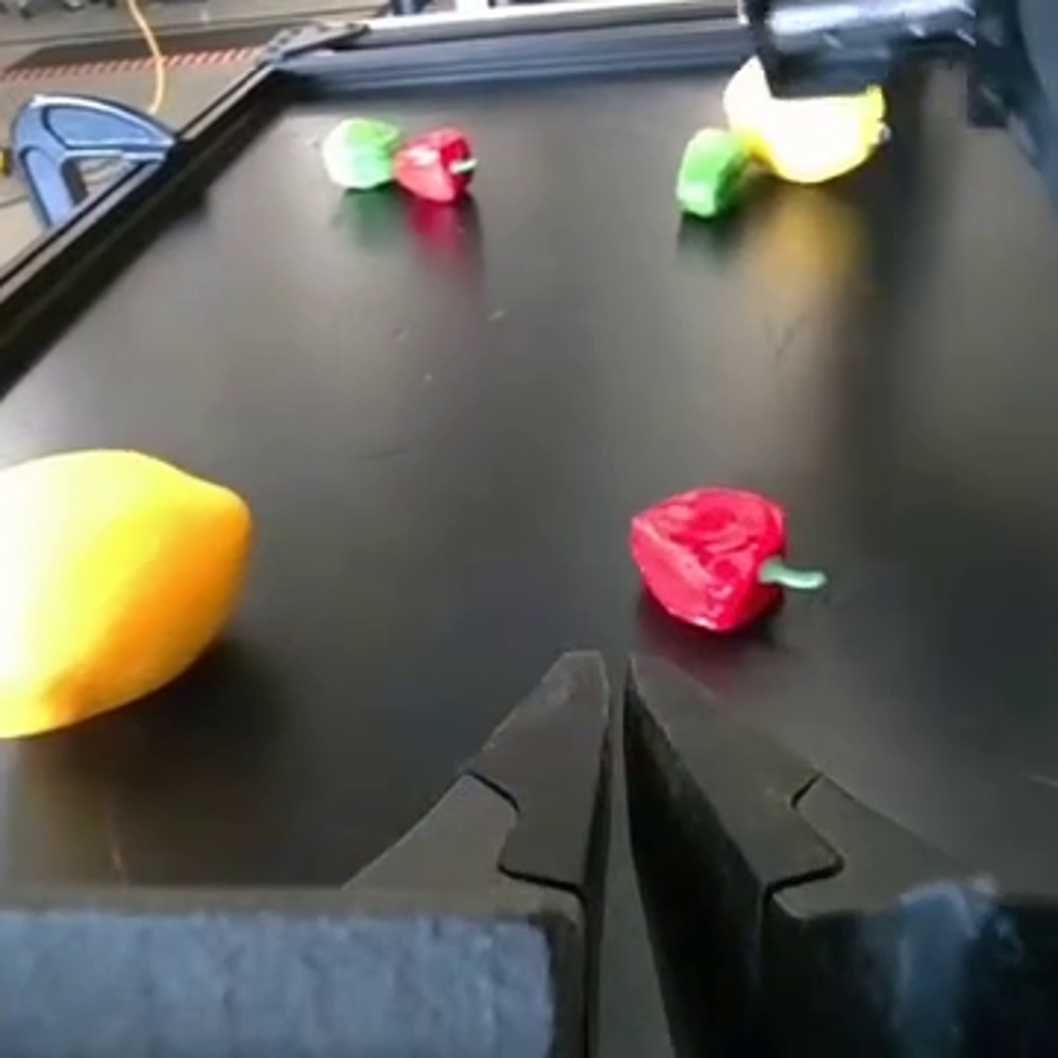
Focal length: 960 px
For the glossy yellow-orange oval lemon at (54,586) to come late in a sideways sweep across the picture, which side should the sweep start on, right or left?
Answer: right
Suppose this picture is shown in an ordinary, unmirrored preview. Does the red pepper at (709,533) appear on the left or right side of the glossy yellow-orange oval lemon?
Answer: right
